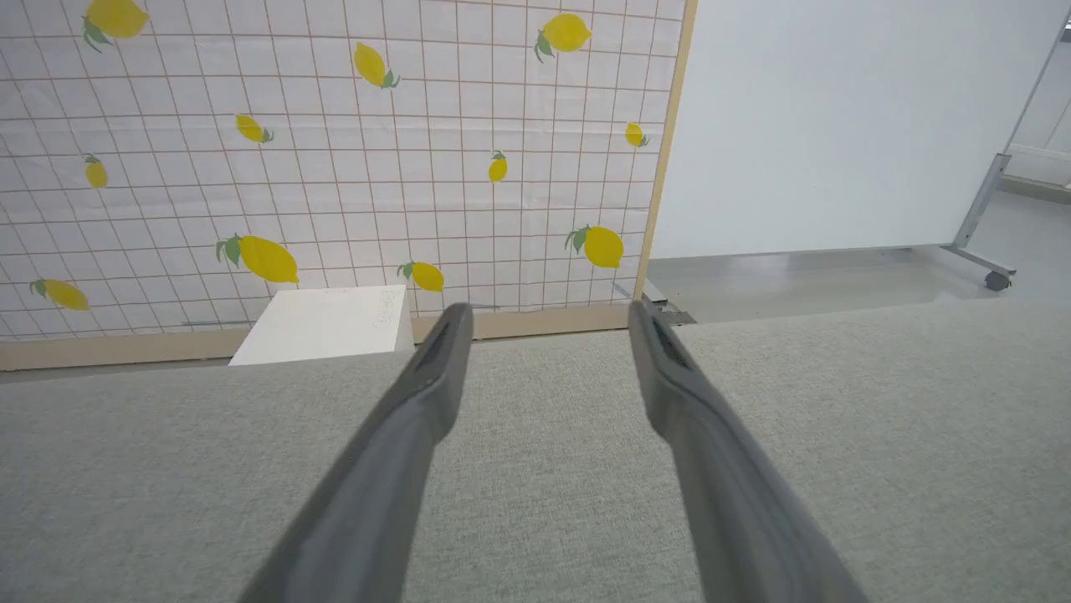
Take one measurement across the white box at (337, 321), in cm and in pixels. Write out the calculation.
Real span ~ 23.8 cm
Edge pixels: (251, 329), (407, 315)
Apparent span = sqrt((407 - 251)**2 + (329 - 315)**2) = 157 px
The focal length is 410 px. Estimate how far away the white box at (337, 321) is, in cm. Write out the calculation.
Distance = focal length * real span / apparent span = 410 * 23.8 / 157 = 62.2 cm
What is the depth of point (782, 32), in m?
0.835
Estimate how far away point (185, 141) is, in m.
0.577
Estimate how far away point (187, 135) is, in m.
0.575
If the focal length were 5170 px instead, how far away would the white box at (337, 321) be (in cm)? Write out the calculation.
Distance = focal length * real span / apparent span = 5170 * 23.8 / 157 = 783.7 cm
